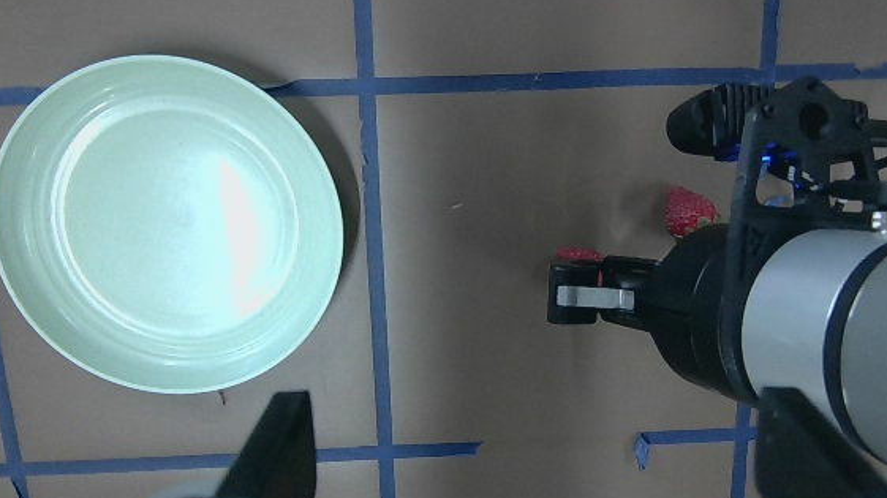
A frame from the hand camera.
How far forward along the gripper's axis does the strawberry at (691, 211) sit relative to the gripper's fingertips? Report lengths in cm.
27.7
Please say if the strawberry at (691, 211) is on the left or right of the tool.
right
